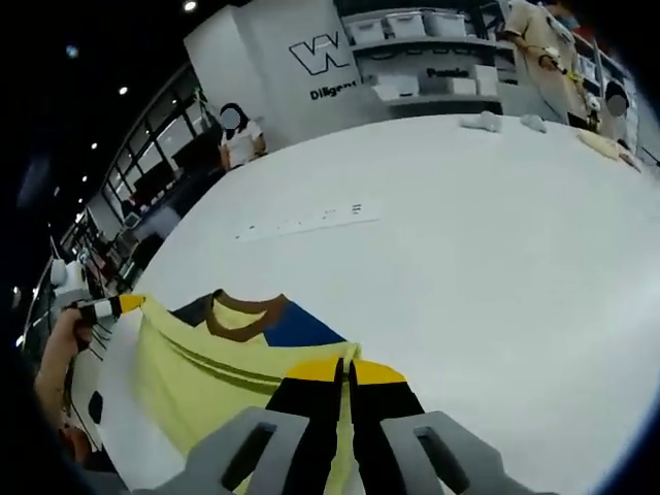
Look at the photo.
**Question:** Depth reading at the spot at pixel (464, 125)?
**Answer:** 48.0 centimeters

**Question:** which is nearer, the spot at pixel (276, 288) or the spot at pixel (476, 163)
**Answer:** The spot at pixel (276, 288)

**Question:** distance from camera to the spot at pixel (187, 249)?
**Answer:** 44.4 centimeters

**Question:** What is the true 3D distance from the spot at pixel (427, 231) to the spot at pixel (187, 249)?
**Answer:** 52.7 centimeters

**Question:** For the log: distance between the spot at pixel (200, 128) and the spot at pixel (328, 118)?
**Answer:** 216.8 centimeters

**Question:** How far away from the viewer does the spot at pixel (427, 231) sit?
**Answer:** 24.1 centimeters

